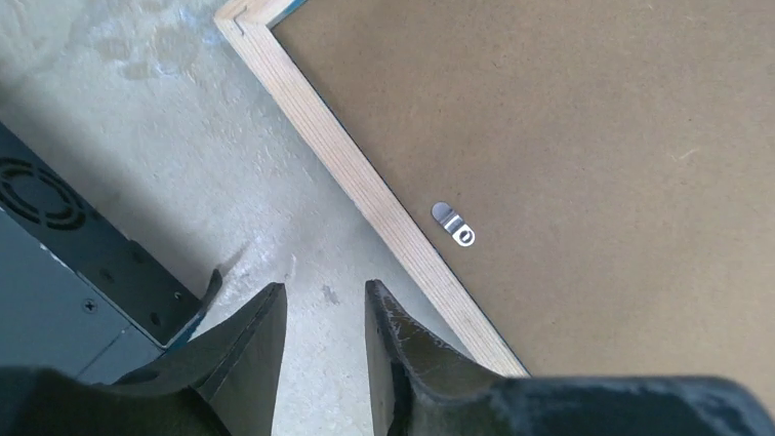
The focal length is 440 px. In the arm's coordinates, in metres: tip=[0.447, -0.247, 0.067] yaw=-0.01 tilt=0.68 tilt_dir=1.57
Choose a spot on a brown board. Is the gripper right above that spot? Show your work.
Brown board: pixel (548, 95)
Where the gripper would land: (331, 255)
Gap right in the image ≈ 0.087 m
Gap up in the image ≈ 0.069 m
Image right, in the arm's axes = (cos(yaw), sin(yaw)) = (cos(-0.01), sin(-0.01)) = (1.000, -0.010)
Image up, in the arm's axes = (-sin(yaw), cos(yaw)) = (0.010, 1.000)
Move = gap right * image right + gap up * image up = 0.087 * (1.000, -0.010) + 0.069 * (0.010, 1.000) = (0.088, 0.068) m
Goal = tip + move = (0.447, -0.247) + (0.088, 0.068) = (0.535, -0.179) m
Length of the move = sqrt(0.088^2 + 0.068^2) = 0.111 m
Lined up (within 0.02 m)? 0.111 >= 0.02, so no
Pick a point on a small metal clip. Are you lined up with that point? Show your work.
Small metal clip: pixel (452, 222)
Where the gripper would land: (331, 255)
Gap right in the image ≈ 0.050 m
Gap up in the image ≈ 0.017 m
Image right, in the arm's axes = (cos(yaw), sin(yaw)) = (cos(-0.01), sin(-0.01)) = (1.000, -0.010)
Image up, in the arm's axes = (-sin(yaw), cos(yaw)) = (0.010, 1.000)
Move = gap right * image right + gap up * image up = 0.050 * (1.000, -0.010) + 0.017 * (0.010, 1.000) = (0.050, 0.017) m
Goal = tip + move = (0.447, -0.247) + (0.050, 0.017) = (0.497, -0.230) m
Length of the move = sqrt(0.050^2 + 0.017^2) = 0.053 m
Lined up (within 0.02 m)? 0.053 >= 0.02, so no
